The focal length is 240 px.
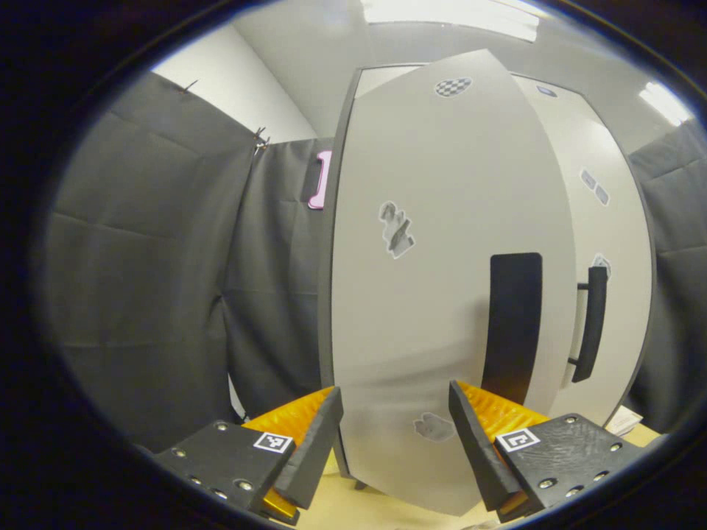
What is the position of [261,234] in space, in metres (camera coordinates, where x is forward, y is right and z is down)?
(0.927, -0.390, -0.143)

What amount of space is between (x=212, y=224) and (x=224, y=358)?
608 millimetres

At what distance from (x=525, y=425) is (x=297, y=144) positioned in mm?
1336

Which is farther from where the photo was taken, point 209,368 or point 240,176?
point 240,176

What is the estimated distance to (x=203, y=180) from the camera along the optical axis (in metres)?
0.78

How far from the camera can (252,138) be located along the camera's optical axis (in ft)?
3.40

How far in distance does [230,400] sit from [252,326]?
416 mm

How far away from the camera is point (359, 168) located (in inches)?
11.54

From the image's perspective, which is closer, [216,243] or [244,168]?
[216,243]

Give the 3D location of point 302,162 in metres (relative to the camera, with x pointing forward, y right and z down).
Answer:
(1.021, -0.264, -0.555)

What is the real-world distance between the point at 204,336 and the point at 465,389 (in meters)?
0.92

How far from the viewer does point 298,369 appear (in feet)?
2.63

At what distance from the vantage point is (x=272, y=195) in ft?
3.21

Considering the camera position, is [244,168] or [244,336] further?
[244,168]

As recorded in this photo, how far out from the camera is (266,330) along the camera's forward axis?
32.73 inches

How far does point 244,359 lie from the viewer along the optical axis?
0.81 m

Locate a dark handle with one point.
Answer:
(512,324)

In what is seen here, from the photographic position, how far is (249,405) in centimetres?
80.3
